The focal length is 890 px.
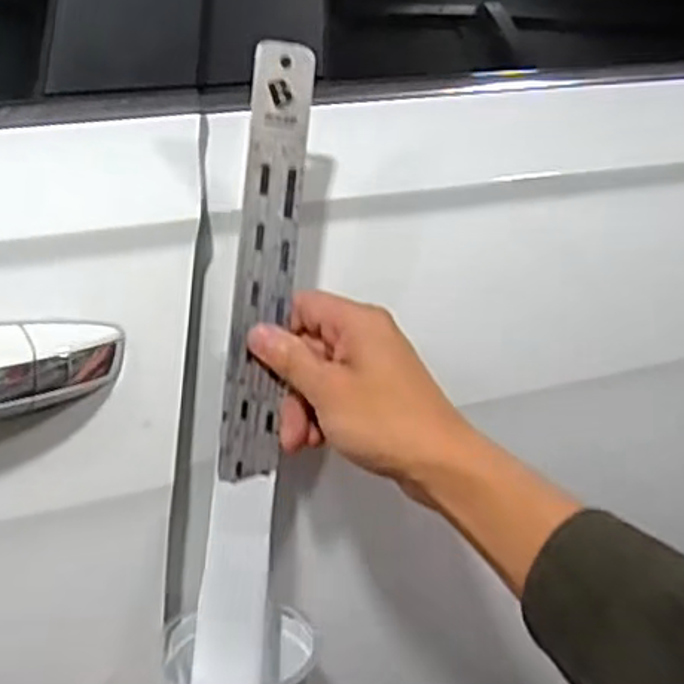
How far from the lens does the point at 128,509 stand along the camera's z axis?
18.33 inches

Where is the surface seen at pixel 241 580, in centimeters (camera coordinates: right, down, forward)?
(-5.2, 12.2, 46.3)

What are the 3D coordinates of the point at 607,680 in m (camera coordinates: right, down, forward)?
(0.099, 0.126, 0.345)

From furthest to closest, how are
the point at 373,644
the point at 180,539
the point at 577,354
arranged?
the point at 577,354
the point at 373,644
the point at 180,539

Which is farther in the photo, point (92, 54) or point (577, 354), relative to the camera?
point (577, 354)

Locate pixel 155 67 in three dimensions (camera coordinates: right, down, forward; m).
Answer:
(-0.110, -0.162, 0.511)

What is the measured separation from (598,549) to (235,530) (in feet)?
0.608

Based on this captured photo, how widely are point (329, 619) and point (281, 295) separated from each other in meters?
0.207

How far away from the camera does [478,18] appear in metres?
1.978

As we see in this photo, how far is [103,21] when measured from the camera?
50.1 cm

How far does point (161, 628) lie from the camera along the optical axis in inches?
18.89

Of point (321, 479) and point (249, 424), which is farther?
point (321, 479)

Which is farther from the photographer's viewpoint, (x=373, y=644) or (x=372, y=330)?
(x=373, y=644)

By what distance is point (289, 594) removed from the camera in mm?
529

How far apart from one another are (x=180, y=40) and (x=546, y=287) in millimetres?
307

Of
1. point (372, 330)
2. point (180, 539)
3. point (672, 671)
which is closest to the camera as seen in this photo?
point (672, 671)

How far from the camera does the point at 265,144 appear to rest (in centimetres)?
46.4

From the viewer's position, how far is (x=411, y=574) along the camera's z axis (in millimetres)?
544

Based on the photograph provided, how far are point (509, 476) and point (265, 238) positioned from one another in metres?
0.175

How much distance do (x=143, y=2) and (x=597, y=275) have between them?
14.36 inches

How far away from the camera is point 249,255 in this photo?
1.517 feet

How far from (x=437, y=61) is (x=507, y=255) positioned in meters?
1.521

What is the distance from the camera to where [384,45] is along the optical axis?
6.662ft
